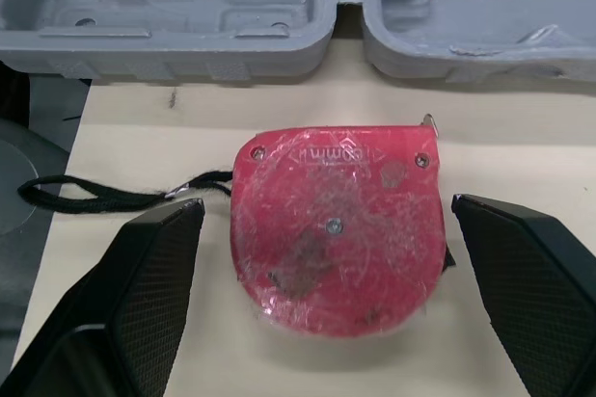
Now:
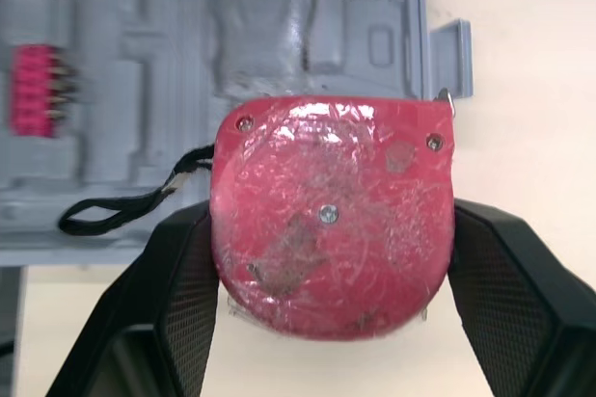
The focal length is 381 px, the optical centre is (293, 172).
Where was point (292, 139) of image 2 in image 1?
moved
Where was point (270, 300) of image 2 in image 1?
moved
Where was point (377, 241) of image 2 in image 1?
moved
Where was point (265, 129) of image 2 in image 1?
moved
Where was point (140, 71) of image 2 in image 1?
out of view
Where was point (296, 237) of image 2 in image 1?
moved
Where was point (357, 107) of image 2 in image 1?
moved
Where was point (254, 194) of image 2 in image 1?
moved
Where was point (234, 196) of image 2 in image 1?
moved
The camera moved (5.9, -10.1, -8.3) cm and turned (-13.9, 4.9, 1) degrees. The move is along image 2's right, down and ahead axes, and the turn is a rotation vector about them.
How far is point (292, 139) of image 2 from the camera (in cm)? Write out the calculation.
In image 1: it moved, so can't triangulate
Depth by eye: about 8.8 cm
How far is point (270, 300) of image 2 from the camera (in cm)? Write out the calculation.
In image 1: it moved, so can't triangulate
Depth by eye: about 8.2 cm
